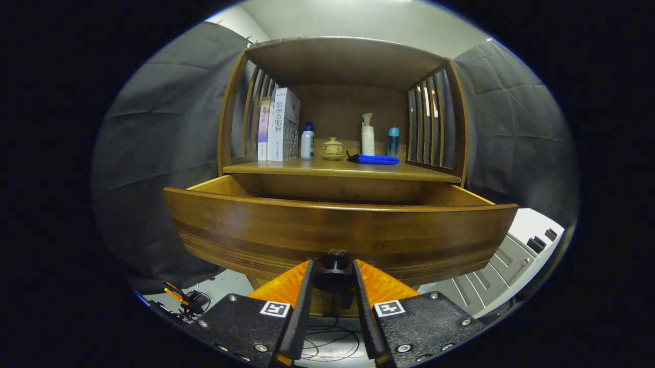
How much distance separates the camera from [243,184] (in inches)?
14.51

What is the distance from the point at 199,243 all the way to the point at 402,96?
83.2cm

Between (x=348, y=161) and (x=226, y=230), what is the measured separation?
0.456 meters

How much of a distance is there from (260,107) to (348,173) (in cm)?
39.0

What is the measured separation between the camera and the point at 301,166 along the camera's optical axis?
1.150 ft

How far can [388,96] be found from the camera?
1.859 feet

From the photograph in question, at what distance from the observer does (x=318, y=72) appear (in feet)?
1.481

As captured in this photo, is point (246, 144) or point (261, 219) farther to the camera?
point (246, 144)

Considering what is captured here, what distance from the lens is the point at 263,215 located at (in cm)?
14.8

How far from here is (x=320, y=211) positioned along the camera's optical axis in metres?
0.143

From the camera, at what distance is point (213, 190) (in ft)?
0.856

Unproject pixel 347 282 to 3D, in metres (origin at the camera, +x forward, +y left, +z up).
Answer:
(0.121, -0.013, -0.089)

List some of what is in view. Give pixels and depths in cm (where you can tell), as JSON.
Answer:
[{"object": "tabletop", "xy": [286, 168], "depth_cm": 31.7}, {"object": "round dark knob", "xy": [333, 267]}]

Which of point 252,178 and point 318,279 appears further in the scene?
point 252,178

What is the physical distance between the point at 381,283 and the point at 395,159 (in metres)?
0.461

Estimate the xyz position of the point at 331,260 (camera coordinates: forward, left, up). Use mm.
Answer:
(139, 0, -72)

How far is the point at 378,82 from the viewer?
0.502 meters

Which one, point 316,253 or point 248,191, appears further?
point 248,191
